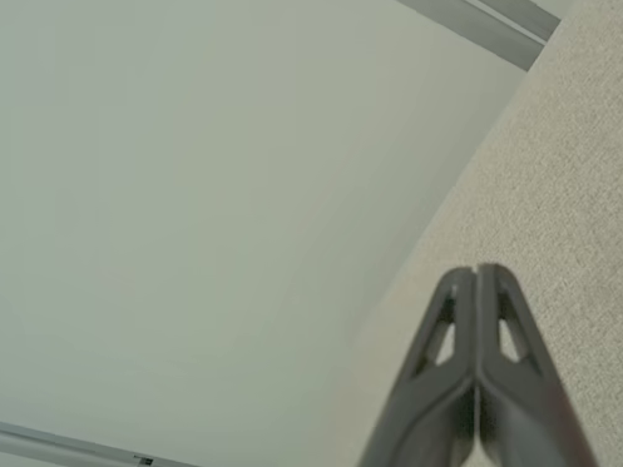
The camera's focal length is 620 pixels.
From where the camera is, is point <188, 40> the more distant one compared to point <14, 308>?
a) Yes b) No
-> b
How far is it from point <162, 283> over to point <14, 308>?
a) 21.9 cm b) 11.4 cm c) 5.9 cm d) 42.2 cm
-> a
I want to know how far point <162, 283> is from the camera.
a) 98.9 cm b) 36.0 cm c) 59.7 cm
-> a
Check which of point <199, 207> and point <87, 415> is farther from the camera.
a) point <199, 207> b) point <87, 415>
-> b
How far is point <94, 69> from where the picture was taken?
a) 140.5 cm b) 80.0 cm
-> b
Given 60 cm, is point <52, 289> nearer the camera than that?
a) No b) Yes
-> a
How far do you reckon point <188, 40> is from point <52, 289>?
a) 18.0 cm b) 11.4 cm c) 44.7 cm d) 28.4 cm
-> c
